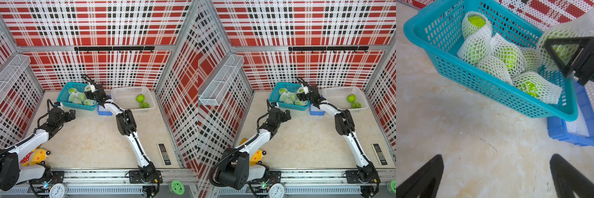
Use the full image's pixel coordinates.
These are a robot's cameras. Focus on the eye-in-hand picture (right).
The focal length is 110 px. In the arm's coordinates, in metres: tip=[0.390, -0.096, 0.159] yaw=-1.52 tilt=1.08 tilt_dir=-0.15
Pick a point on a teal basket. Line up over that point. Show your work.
Teal basket: pixel (412, 29)
Where the gripper would land: (469, 168)
Gap right in the image ~ -0.129 m
Gap up in the image ~ 0.168 m
Image right, in the arm's axes = (cos(yaw), sin(yaw)) = (cos(-1.52), sin(-1.52)) = (0.051, -0.999)
Image up, in the arm's axes = (-sin(yaw), cos(yaw)) = (0.999, 0.051)
Move = gap right * image right + gap up * image up = -0.129 * (0.051, -0.999) + 0.168 * (0.999, 0.051) = (0.161, 0.137) m
New position = tip + move = (0.390, -0.096) + (0.161, 0.137) = (0.551, 0.041) m
Length of the move = sqrt(0.161**2 + 0.137**2) = 0.211 m
Lined up before moving (within 0.02 m)? 0.211 >= 0.02, so no
